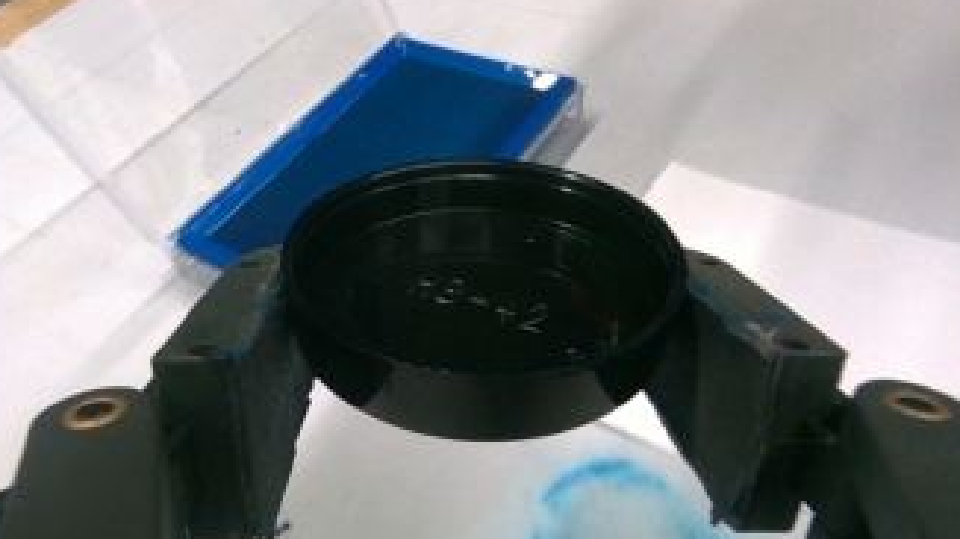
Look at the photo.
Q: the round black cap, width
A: 4.8 cm wide.
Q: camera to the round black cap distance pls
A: Depth: 9.3 cm.
